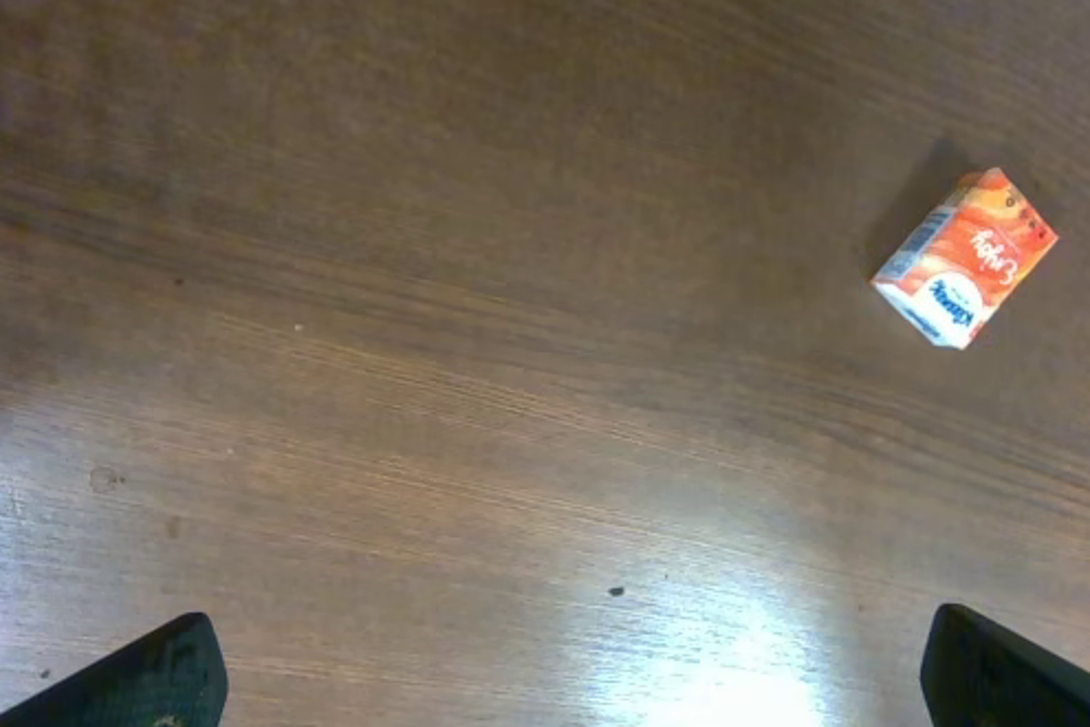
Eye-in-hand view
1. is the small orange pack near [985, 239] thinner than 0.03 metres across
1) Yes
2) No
2
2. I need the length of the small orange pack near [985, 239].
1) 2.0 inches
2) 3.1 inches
2
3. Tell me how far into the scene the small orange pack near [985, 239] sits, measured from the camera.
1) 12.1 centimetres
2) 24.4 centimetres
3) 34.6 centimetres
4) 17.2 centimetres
3
